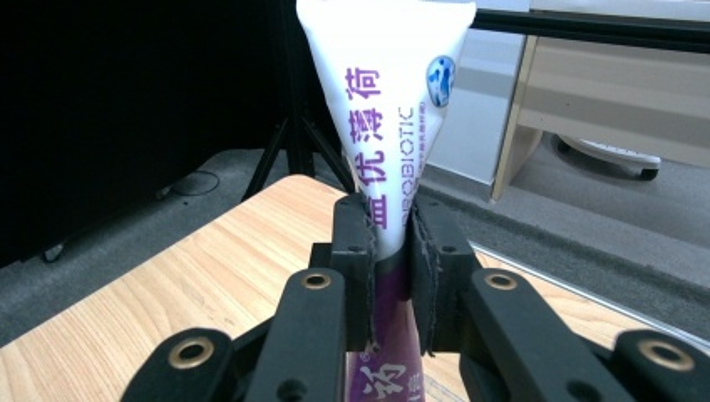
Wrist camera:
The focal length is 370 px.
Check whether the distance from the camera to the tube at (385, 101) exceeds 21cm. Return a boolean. False
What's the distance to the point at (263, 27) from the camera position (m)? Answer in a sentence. The camera sees the point at (263, 27) at a depth of 1.543m.
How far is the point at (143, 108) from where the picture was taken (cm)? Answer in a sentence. Along the camera's viewing axis, the point at (143, 108) is 130.0cm out.
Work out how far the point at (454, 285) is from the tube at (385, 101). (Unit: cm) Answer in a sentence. The direct distance between the point at (454, 285) and the tube at (385, 101) works out to 4.3cm.
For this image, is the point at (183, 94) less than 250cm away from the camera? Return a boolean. True
